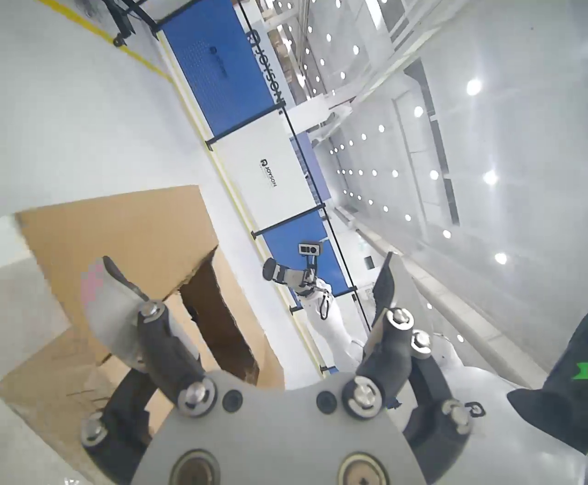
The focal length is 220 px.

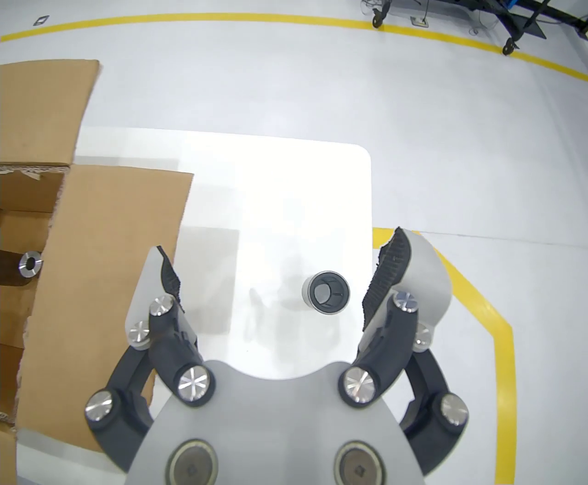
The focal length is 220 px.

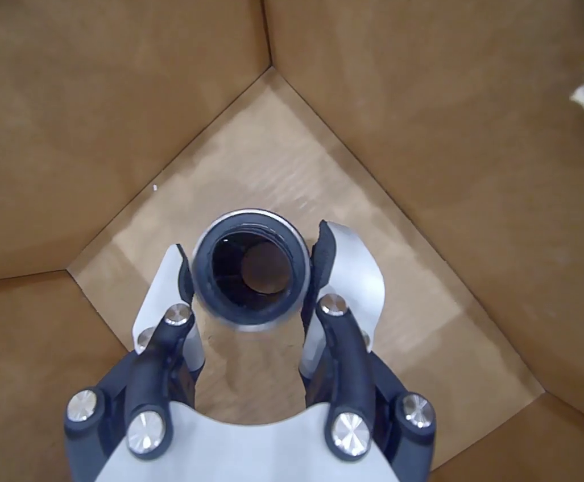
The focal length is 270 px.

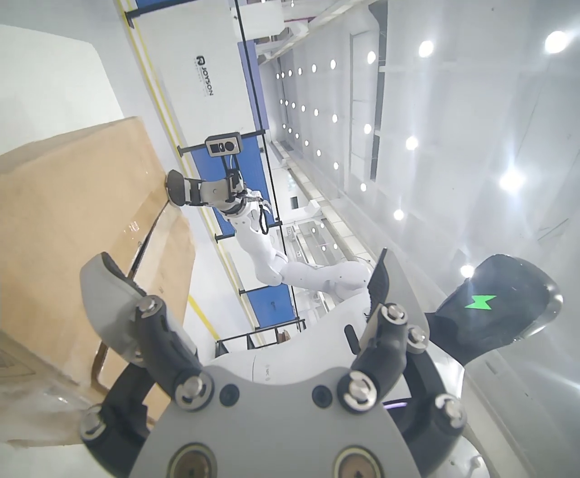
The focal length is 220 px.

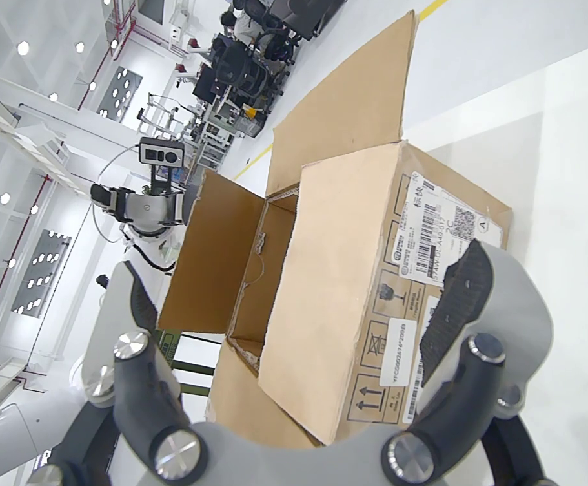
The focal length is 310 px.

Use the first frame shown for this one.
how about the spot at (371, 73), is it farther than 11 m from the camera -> No.
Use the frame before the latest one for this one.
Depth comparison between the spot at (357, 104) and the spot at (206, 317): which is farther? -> The spot at (357, 104).
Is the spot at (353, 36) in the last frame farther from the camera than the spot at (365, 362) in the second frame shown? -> Yes.
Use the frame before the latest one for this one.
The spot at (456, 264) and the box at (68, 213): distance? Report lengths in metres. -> 5.29 m.
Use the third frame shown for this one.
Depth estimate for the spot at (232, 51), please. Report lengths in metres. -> 0.14 m.
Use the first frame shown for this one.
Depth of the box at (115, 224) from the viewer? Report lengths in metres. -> 0.20 m.
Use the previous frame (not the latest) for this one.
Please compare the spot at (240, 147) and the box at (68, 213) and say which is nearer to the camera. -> The box at (68, 213).
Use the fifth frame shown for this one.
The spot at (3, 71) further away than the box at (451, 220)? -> Yes.
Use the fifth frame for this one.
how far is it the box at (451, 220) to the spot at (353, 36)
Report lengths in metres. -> 2.99 m.
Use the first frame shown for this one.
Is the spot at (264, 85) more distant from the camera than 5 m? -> No.
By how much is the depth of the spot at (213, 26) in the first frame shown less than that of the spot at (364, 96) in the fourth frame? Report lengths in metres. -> 2.38 m.
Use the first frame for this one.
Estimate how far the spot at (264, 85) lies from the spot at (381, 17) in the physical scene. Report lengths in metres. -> 3.30 m.
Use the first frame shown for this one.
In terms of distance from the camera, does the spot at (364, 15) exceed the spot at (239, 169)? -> Yes.
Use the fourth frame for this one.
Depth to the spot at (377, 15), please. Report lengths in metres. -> 3.94 m.
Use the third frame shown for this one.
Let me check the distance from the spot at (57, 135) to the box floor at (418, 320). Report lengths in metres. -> 0.22 m.
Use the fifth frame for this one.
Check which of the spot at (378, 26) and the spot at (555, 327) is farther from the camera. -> The spot at (378, 26).
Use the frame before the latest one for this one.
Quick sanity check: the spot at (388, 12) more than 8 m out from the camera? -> No.
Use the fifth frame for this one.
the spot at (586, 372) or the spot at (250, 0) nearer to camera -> The spot at (586, 372).
